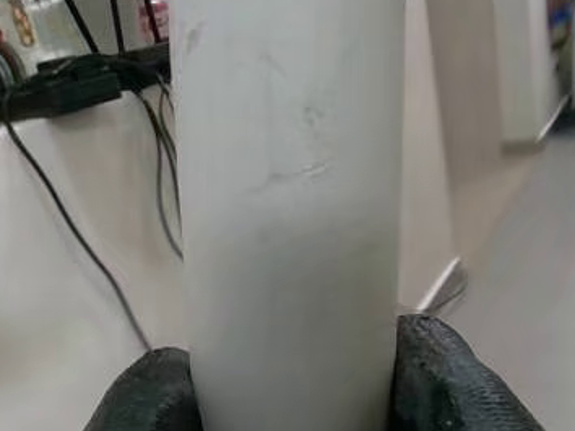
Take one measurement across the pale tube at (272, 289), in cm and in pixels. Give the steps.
Physical size ≈ 2.5 cm
Edges: (189, 289), (395, 289)
Size in the image = 395 - 189 = 206 px
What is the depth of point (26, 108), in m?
0.700
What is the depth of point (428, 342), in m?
0.085
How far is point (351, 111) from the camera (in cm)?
7.1
